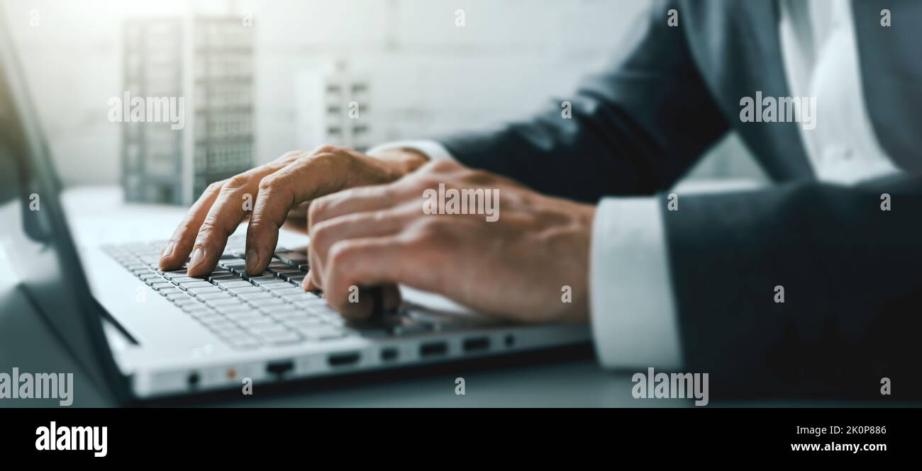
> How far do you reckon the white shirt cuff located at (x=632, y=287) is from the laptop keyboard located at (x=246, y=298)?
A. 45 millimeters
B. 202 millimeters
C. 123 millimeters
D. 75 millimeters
B
